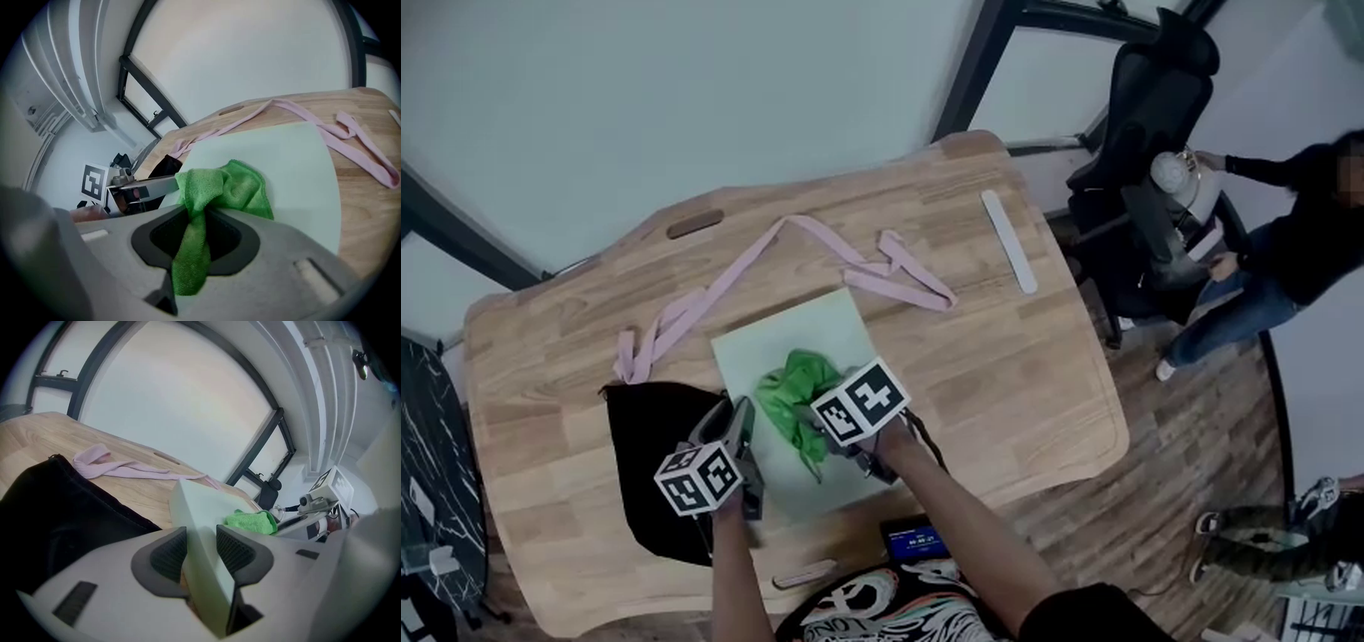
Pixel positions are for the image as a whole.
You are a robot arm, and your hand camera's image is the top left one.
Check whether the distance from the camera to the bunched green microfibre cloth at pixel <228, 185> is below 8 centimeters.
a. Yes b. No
b
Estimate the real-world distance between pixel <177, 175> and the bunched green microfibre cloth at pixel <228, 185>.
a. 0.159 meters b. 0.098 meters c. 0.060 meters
c
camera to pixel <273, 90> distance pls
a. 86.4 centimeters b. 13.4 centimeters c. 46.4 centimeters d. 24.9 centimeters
c
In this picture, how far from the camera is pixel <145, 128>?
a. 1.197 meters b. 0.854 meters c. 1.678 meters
c
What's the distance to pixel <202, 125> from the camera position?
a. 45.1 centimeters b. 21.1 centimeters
a
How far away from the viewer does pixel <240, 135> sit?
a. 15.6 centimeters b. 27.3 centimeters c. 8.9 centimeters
a
